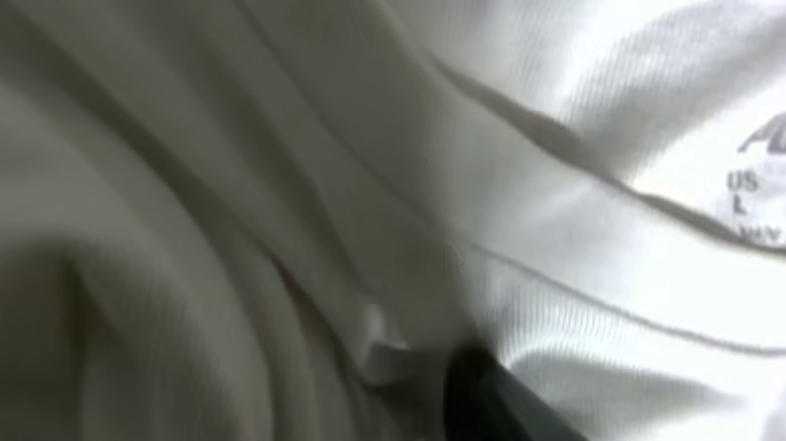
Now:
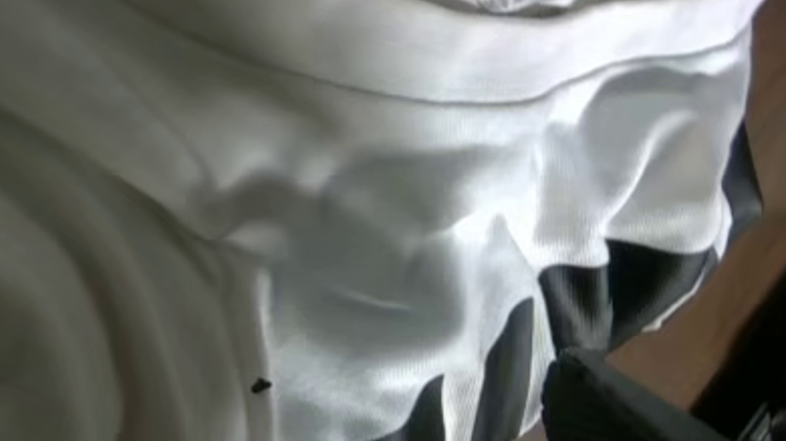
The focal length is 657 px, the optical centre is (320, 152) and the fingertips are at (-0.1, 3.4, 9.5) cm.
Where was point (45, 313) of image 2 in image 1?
[245, 429]
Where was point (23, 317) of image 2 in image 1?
[228, 426]
